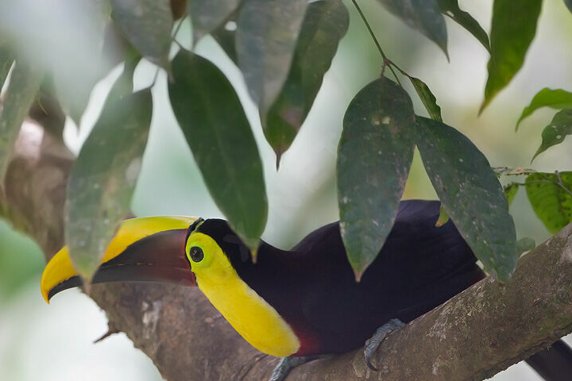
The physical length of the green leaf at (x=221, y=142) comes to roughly 15.7 cm.
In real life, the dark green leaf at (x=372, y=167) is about 15.6 cm long.
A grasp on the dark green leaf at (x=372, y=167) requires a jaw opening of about 5.6 cm.
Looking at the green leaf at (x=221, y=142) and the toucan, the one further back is the toucan.
